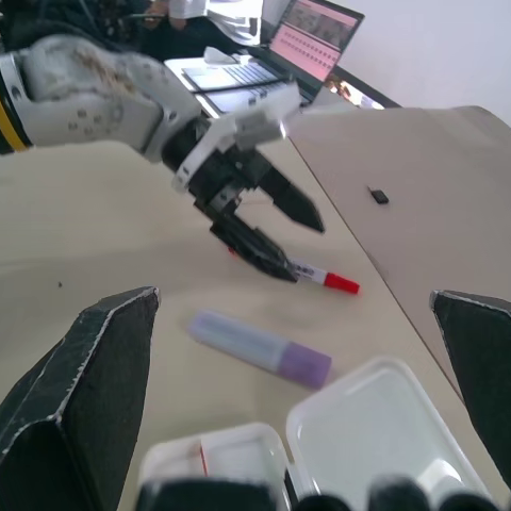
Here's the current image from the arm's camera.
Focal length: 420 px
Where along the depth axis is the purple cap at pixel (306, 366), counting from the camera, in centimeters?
29.8 cm.
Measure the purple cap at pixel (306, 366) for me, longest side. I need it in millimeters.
Roughly 35 mm at its longest.
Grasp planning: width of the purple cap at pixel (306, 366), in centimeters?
2.4 cm
